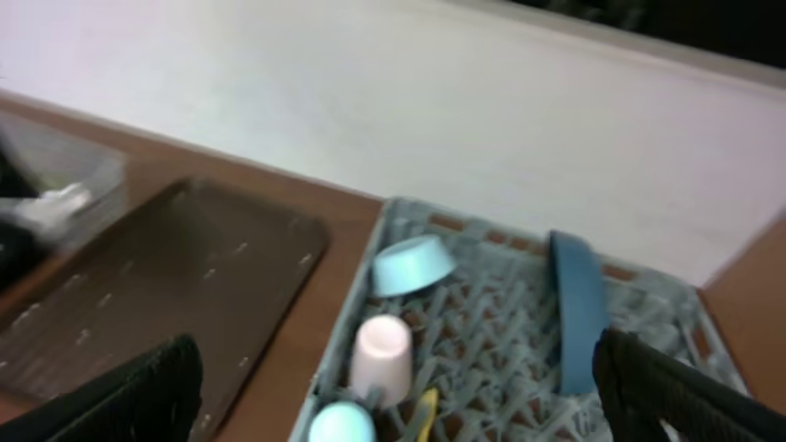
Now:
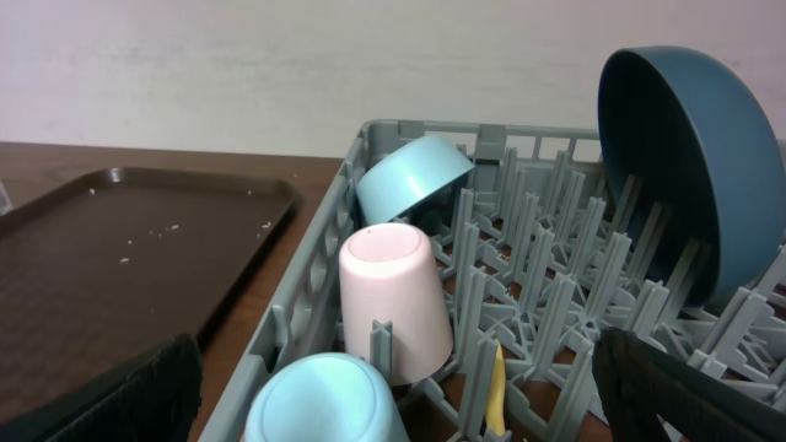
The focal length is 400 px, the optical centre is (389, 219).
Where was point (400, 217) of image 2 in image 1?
[399, 292]
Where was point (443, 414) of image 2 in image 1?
[397, 427]
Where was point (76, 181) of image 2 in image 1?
[170, 186]
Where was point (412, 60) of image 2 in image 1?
[436, 144]
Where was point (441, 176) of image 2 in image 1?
[433, 274]
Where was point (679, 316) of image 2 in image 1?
[552, 392]
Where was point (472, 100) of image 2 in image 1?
[475, 181]
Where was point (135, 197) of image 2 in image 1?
[212, 209]
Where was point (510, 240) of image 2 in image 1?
[468, 310]
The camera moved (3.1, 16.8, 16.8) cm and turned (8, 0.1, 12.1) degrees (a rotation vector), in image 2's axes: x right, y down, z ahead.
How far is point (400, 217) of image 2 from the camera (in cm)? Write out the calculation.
In image 1: (399, 292)
Lens distortion: small
With the camera's turn undone = (399, 292) rotated by (-8, -0.1, -12.1) degrees = (420, 347)
Parallax in y = 347 - 217 = 130 px
Pixels from centre = 347 - 219 = 128 px
Depth = (focal length * move down - pixels from centre * move ahead) / parallax = (400 * 16.8 - 128 * 16.8) / 130 = (6720 - 2150.4) / 130 = 4569.6 / 130 = 35.2 cm
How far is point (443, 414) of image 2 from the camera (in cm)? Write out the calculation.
In image 1: (397, 427)
Lens distortion: small
With the camera's turn undone = (397, 427) rotated by (-8, -0.1, -12.1) degrees = (450, 497)
Parallax in y = 497 - 414 = 83 px
Pixels from centre = 497 - 219 = 278 px
Depth = (focal length * move down - pixels from centre * move ahead) / parallax = (400 * 16.8 - 278 * 16.8) / 83 = (6720 - 4670.4) / 83 = 2049.6 / 83 = 24.7 cm
